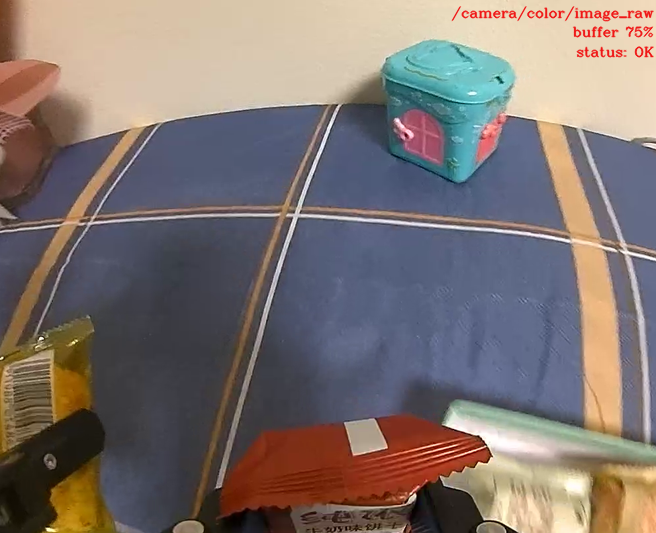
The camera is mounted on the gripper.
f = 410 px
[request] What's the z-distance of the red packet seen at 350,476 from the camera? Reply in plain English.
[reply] The camera depth at the red packet seen at 350,476 is 7.8 cm.
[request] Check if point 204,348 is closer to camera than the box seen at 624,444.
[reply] No.
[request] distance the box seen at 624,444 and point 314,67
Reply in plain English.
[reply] The real-world distance between the box seen at 624,444 and point 314,67 is approximately 37.7 cm.
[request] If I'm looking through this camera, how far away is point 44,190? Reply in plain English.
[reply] Seen from the camera, point 44,190 lies at a depth of 39.6 cm.
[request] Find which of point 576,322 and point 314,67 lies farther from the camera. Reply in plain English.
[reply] Of point 576,322 and point 314,67, the more remote from the camera is point 314,67.
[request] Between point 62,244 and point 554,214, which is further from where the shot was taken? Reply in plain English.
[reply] Out of point 554,214 and point 62,244, the one further from the camera is point 62,244.
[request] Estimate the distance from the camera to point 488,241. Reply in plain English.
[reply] From the lens, point 488,241 is about 25.4 cm away.
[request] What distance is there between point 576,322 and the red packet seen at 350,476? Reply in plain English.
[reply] Going straight from point 576,322 to the red packet seen at 350,476 covers 19.6 cm.
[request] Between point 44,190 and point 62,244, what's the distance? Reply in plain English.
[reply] The vector from point 44,190 to point 62,244 has a length of 13.8 cm.
